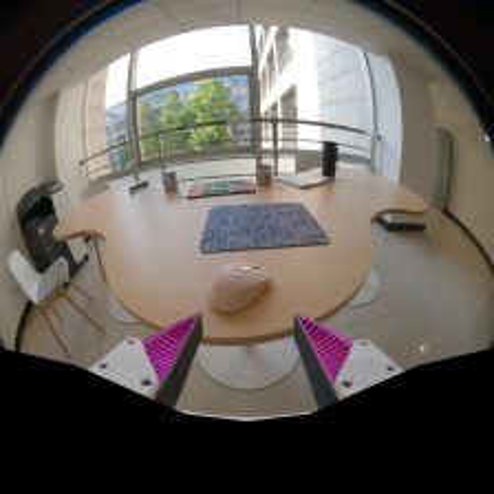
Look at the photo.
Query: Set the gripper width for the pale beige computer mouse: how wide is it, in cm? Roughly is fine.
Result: The estimated width of the pale beige computer mouse is 7 centimeters.
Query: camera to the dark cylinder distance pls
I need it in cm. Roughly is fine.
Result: From the viewpoint of this photo, the dark cylinder is 89 centimeters away.
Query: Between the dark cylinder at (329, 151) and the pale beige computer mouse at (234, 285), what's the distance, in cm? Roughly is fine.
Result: The dark cylinder at (329, 151) and the pale beige computer mouse at (234, 285) sit about 97 centimeters from each other.
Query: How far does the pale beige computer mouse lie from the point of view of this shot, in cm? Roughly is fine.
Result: The depth of the pale beige computer mouse is 28 centimeters.
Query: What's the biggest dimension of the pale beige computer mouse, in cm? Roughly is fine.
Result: The true length of the pale beige computer mouse, not its pixel size, is 10 centimeters.
